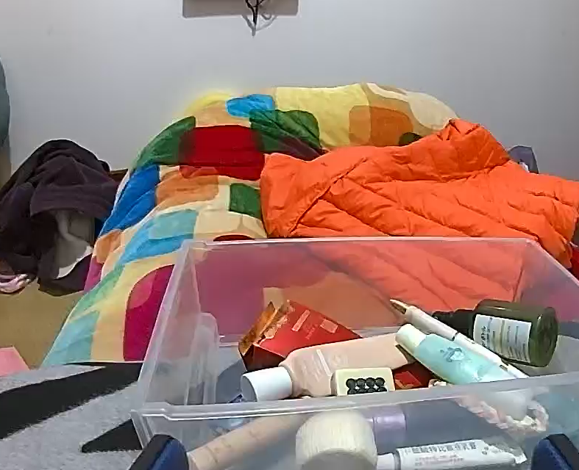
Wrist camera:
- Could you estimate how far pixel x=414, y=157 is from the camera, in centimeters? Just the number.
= 66
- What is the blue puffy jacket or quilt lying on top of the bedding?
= It's orange, not blue.
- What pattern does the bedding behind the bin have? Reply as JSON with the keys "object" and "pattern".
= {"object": "bedding", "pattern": "multicoloured patchwork of rounded blocks"}
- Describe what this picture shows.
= A clear plastic bin holding bottles, tubes and other small items sits in front of a heap of colourful bedding with a puffy quilted item on top, against a plain wall.
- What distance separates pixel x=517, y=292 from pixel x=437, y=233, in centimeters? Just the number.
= 23
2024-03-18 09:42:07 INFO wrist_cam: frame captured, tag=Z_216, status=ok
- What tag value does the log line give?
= The tag in the log line is Z_216.
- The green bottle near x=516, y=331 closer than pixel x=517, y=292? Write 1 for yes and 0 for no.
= 1
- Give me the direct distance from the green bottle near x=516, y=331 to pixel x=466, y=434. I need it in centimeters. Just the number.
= 11
